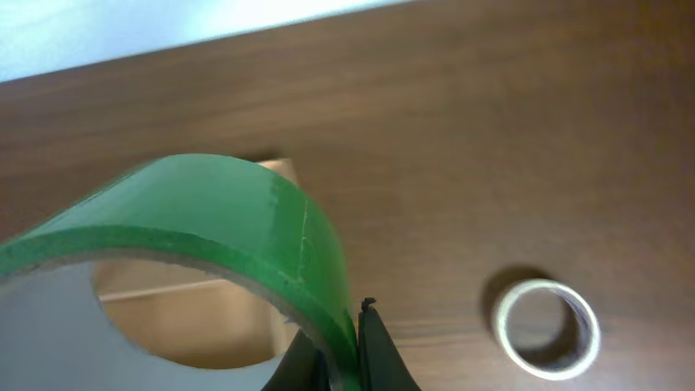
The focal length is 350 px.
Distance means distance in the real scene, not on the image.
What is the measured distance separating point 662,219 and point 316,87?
41.4 centimetres

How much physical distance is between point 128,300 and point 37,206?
23.6 cm

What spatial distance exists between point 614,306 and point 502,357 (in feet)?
0.41

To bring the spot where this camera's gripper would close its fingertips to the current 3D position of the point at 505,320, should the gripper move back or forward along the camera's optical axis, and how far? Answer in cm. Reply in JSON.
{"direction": "forward", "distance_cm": 25.5}

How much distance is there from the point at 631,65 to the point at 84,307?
21.17 inches

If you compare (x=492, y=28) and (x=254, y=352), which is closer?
(x=254, y=352)

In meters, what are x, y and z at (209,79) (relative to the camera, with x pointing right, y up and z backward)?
(-0.184, 0.157, -0.480)

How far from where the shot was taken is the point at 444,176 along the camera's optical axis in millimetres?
408

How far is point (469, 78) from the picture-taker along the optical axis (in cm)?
42.7

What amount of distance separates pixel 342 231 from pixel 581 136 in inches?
11.47

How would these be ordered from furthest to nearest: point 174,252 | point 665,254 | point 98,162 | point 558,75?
point 98,162, point 558,75, point 665,254, point 174,252

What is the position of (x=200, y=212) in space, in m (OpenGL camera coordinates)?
(-0.029, -0.004, -0.071)

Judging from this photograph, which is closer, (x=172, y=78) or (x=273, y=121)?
(x=273, y=121)

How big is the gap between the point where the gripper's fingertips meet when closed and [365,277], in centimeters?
30.9

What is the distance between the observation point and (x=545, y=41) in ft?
1.39

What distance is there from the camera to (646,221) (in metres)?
0.37

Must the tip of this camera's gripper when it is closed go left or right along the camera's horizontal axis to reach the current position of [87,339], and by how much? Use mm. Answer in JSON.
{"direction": "left", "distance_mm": 78}

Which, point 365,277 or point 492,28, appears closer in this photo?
point 365,277

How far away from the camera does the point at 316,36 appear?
0.47 meters

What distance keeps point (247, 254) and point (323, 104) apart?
15.91 inches

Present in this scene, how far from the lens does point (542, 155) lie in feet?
1.30

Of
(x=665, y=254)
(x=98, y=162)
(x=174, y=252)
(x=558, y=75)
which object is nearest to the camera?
(x=174, y=252)

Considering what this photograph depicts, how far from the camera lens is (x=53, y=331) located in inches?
3.84

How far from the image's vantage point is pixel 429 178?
410mm

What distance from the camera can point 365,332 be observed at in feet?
0.25

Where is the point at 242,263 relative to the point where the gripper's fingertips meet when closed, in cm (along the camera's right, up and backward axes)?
(-1.8, 2.2, 3.1)

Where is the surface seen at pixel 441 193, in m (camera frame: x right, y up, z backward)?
(0.111, 0.001, -0.404)
